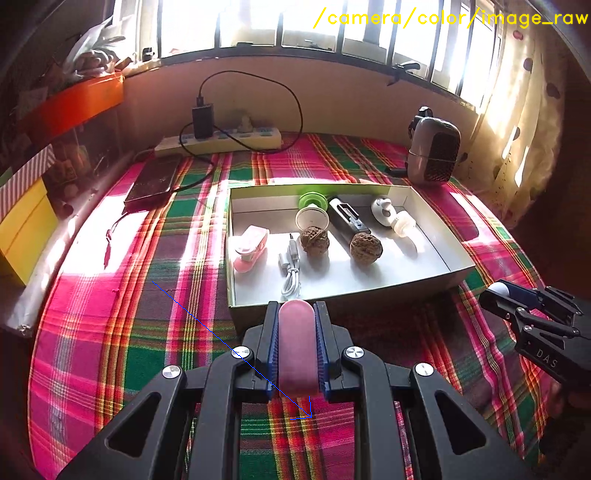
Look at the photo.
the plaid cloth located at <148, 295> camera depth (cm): 17
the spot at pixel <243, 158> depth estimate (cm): 37
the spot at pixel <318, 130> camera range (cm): 52
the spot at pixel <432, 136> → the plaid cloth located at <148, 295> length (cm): 45
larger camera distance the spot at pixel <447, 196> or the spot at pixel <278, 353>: spot at pixel <447, 196>
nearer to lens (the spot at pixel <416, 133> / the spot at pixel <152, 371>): spot at pixel <152, 371>
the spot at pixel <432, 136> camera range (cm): 30
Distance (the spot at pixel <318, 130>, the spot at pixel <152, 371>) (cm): 58
